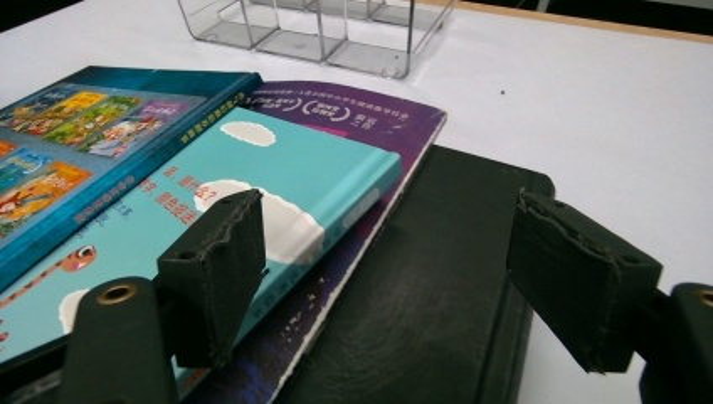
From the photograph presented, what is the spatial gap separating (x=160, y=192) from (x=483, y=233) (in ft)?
0.481

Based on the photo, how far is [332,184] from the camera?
14.0 centimetres

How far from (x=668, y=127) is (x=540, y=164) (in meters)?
0.106

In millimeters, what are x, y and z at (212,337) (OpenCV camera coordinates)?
(-27, 25, 68)

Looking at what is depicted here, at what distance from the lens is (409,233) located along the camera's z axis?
0.158 meters

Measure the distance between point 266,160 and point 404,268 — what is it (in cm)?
7.6

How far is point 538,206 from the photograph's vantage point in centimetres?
8.5

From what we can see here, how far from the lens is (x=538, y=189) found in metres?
0.173

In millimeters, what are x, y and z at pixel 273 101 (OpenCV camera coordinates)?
(-52, -62, 228)

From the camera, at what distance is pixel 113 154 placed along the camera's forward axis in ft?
0.614

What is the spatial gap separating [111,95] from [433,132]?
0.212m

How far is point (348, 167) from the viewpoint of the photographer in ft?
0.475

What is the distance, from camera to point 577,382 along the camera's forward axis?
5.94 inches

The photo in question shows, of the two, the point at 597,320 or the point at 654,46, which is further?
the point at 654,46

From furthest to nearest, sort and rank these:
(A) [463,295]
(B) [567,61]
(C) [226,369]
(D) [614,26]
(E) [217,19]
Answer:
1. (E) [217,19]
2. (D) [614,26]
3. (B) [567,61]
4. (A) [463,295]
5. (C) [226,369]

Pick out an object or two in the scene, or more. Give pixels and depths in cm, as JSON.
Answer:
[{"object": "light blue book", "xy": [286, 194], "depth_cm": 14.2}, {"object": "black book", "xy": [438, 295], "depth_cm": 13.8}]

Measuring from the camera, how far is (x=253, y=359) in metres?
0.118

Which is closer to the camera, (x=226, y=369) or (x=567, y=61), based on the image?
(x=226, y=369)
